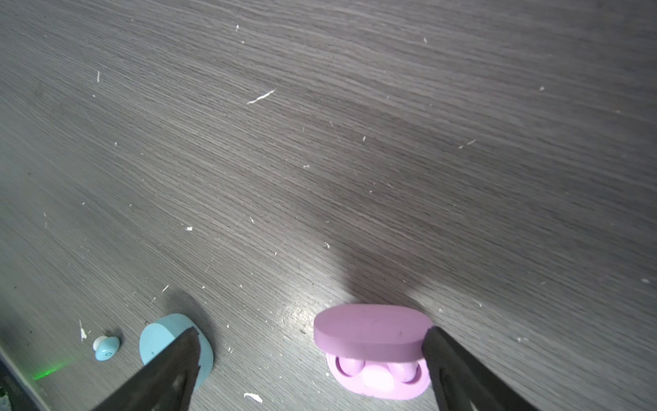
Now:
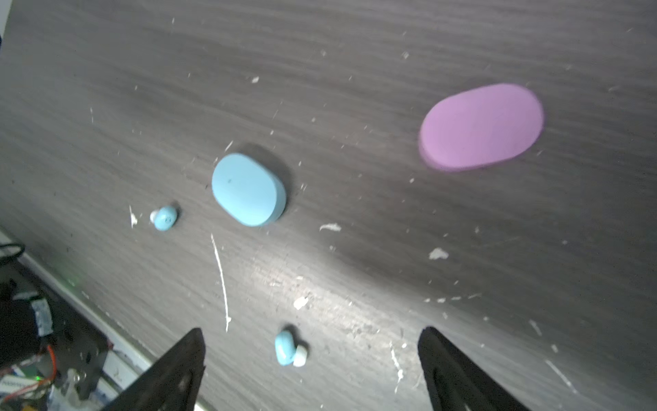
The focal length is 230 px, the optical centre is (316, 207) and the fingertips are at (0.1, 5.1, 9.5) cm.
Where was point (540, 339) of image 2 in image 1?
out of view
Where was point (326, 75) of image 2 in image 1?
[253, 244]
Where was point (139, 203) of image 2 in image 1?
[88, 320]
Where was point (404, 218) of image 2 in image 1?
[319, 409]
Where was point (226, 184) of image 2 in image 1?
[150, 354]
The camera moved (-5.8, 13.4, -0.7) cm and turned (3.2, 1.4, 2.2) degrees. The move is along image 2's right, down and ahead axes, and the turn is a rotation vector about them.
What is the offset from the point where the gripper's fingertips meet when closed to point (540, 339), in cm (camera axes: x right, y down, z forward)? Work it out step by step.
Same point in image 1: out of view, so can't triangulate
Estimated depth ≈ 13.8 cm
Right of the camera ≈ 13.5 cm
Down from the camera ≈ 7.4 cm
From the fingertips = (right, down, depth) − fingertips = (13.5, 7.4, 13.8) − (0.1, 5.1, 9.5) = (13.4, 2.3, 4.3) cm
Is that point where the fingertips would close? no
